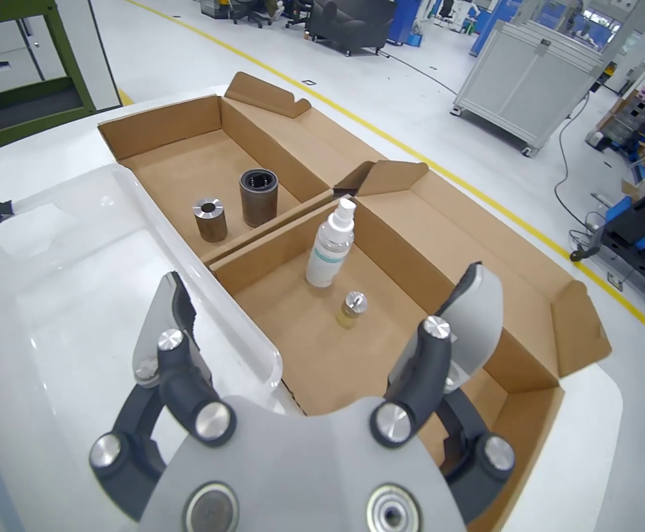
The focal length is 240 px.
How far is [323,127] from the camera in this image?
1.882 ft

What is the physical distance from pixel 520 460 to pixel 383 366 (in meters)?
0.15

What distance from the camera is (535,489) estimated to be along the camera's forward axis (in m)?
0.23

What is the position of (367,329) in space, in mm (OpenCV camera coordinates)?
(67, 92, 304)

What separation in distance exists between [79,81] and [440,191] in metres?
1.11

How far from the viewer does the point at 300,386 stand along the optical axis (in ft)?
0.84

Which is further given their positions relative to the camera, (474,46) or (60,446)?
(474,46)

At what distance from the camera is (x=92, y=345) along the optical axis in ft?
0.82

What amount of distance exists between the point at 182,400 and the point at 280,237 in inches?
9.13

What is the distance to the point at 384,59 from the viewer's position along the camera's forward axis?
11.088 ft

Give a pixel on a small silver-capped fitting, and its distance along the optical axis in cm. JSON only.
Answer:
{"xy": [352, 310], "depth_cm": 26.9}

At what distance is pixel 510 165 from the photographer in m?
2.07

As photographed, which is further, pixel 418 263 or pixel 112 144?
pixel 112 144

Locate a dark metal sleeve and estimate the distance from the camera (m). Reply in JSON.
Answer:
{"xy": [259, 196], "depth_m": 0.316}

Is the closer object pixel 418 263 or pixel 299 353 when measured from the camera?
pixel 299 353

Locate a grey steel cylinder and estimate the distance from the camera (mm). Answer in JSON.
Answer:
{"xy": [209, 218], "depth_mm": 304}

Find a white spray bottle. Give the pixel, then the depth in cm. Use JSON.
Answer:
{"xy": [330, 247], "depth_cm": 25.1}

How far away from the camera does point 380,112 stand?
85.79 inches

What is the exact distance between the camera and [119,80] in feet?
5.78

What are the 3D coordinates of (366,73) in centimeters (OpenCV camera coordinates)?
(63.9, -224.1, 281.1)

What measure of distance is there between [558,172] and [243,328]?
3.38 metres
